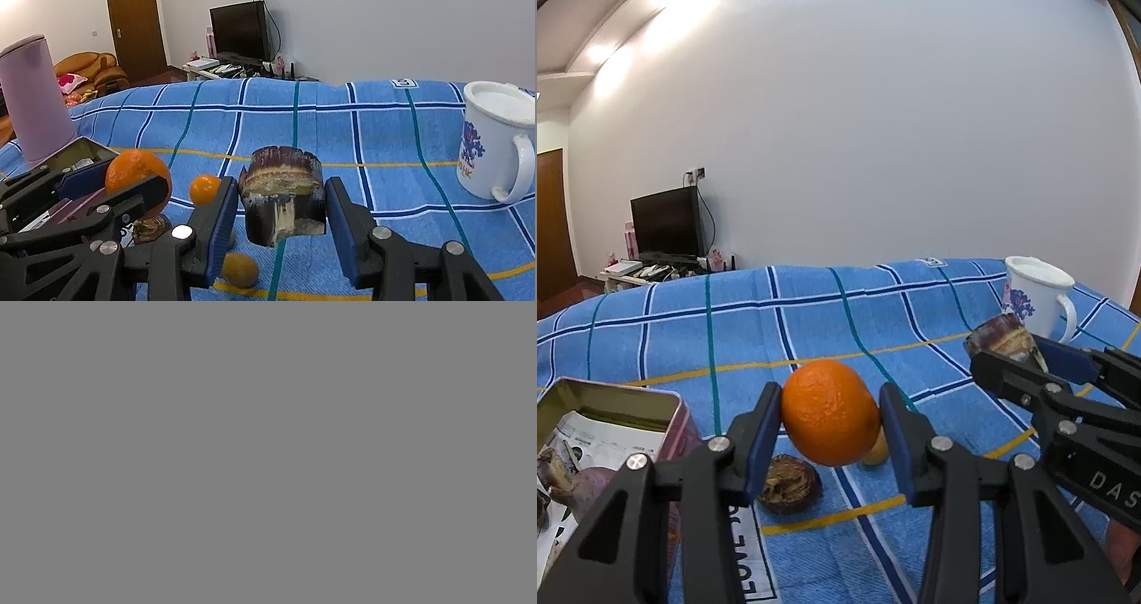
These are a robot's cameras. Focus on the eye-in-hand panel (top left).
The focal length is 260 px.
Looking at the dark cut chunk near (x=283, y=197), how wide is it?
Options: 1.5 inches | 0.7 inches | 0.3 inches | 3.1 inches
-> 1.5 inches
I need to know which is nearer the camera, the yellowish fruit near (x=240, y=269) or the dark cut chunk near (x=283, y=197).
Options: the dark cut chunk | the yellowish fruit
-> the dark cut chunk
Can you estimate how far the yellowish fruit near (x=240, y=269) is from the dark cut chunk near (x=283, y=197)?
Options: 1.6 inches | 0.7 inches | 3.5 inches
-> 3.5 inches
